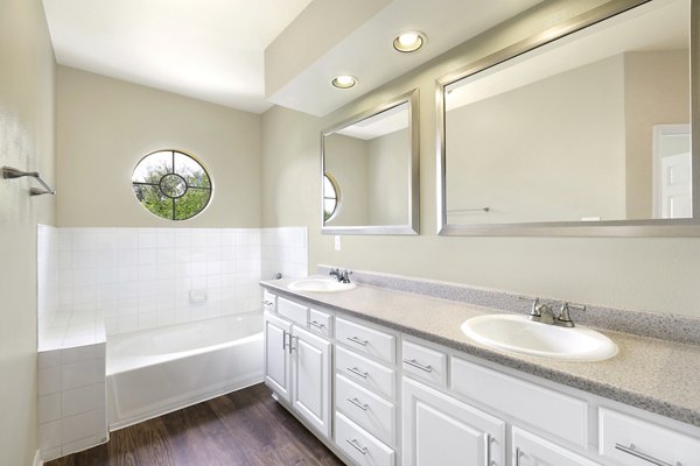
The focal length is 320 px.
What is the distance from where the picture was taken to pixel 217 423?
215 centimetres

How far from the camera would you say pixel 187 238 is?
3217 millimetres

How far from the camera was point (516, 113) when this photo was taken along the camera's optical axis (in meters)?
1.51

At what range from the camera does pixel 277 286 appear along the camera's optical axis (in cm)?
225

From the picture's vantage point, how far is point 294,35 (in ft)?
6.63

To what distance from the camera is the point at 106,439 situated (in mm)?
1972

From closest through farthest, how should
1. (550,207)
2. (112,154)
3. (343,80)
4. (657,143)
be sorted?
(657,143), (550,207), (343,80), (112,154)

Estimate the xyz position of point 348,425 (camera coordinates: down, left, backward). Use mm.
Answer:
(995, 9, -1634)

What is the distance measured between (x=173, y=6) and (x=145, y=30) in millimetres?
398

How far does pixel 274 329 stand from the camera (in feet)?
7.46

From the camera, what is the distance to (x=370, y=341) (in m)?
1.49

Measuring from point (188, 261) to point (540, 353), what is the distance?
3179mm

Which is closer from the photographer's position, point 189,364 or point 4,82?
point 4,82

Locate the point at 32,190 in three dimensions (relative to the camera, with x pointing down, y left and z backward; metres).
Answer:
(-0.21, 1.54, -1.54)

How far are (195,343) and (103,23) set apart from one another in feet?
8.75

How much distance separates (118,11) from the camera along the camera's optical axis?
1.94m

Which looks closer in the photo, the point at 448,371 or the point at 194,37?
the point at 448,371

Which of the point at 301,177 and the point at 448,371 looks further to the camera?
the point at 301,177

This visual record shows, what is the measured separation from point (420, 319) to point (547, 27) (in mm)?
1380

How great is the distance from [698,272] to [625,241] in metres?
0.20

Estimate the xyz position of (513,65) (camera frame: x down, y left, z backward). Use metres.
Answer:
(-0.79, -0.78, -1.50)

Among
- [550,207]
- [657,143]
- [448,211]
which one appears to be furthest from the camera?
[448,211]

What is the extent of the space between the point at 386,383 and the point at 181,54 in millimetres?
2694
